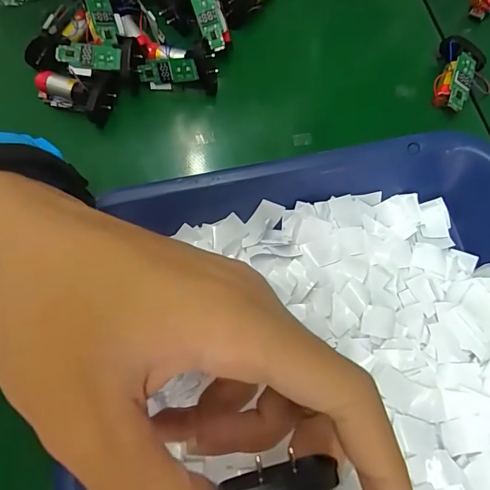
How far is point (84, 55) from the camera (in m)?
0.27
